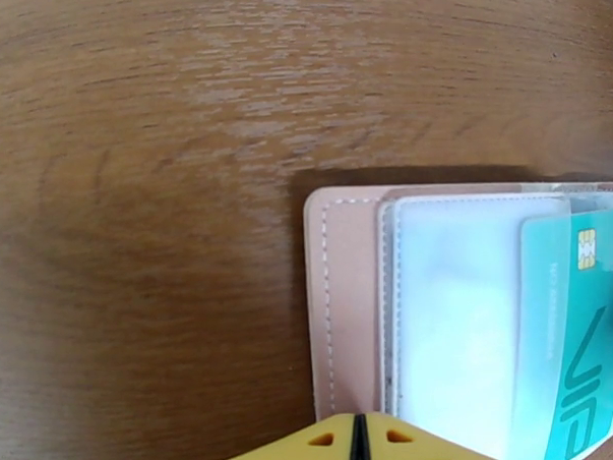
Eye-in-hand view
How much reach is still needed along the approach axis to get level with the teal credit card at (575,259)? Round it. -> around 0.03 meters
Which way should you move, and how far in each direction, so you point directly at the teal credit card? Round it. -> 0.06 meters to the right, then 0.02 meters up
